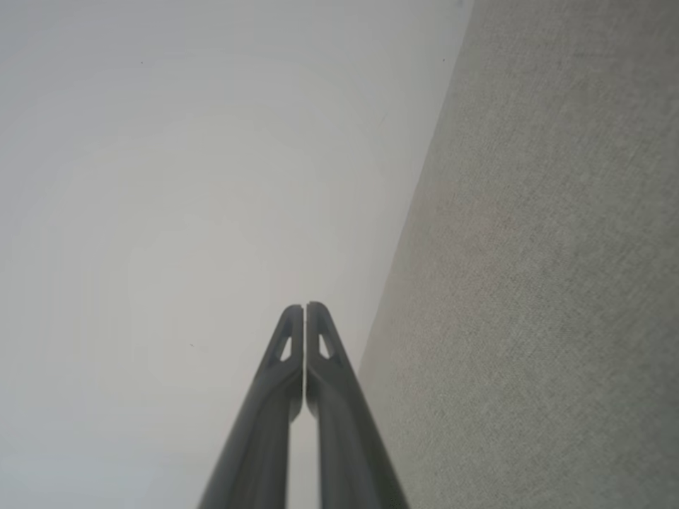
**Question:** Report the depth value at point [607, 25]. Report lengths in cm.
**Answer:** 18.9 centimetres

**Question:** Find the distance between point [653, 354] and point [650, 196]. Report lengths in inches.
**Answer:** 2.6 inches

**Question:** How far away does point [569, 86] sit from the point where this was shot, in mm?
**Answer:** 210 millimetres

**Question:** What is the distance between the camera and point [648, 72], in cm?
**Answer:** 16.5 centimetres

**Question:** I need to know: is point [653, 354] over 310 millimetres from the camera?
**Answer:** No

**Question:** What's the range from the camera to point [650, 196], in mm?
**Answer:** 159 millimetres

